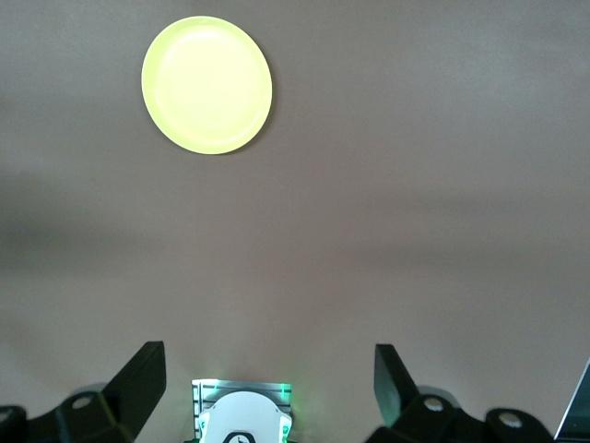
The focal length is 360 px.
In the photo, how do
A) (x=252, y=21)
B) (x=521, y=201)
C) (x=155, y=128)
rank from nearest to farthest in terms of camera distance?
(x=252, y=21) → (x=155, y=128) → (x=521, y=201)

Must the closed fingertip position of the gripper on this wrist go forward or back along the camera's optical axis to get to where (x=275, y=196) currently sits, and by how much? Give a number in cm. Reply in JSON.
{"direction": "forward", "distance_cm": 41.3}

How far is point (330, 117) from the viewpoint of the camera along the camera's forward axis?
53.8 cm

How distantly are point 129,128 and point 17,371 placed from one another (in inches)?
21.13

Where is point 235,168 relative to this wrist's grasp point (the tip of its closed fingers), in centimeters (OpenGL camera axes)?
(-8.6, 14.5, -39.8)

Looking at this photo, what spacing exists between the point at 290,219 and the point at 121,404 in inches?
18.99

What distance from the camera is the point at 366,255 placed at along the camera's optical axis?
610 millimetres

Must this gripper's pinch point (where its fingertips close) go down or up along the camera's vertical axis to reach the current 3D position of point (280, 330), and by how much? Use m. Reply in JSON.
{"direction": "down", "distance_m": 0.139}

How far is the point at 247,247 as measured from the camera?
0.605 meters

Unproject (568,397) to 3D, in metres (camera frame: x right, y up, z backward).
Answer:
(0.545, -0.350, -0.712)

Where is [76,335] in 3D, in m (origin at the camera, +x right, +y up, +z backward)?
(-0.413, -0.210, -0.660)

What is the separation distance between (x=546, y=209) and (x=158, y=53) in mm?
653

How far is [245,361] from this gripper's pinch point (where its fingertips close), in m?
0.562

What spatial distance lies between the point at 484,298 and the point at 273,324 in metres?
0.385

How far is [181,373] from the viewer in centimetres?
68.9

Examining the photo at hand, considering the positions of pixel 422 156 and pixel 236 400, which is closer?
pixel 422 156

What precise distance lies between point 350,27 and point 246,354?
0.580 metres

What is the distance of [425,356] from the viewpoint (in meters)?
0.678

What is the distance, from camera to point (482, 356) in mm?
679

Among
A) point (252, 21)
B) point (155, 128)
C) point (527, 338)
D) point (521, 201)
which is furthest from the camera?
point (527, 338)

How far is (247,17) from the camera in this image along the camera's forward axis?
49.4 cm

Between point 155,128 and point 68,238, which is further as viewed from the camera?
point 68,238

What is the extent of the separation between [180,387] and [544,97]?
0.808 meters

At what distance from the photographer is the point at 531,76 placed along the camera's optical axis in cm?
52.0

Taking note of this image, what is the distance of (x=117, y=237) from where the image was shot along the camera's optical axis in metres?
0.598

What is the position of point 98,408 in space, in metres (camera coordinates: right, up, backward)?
(-0.059, -0.055, -0.105)
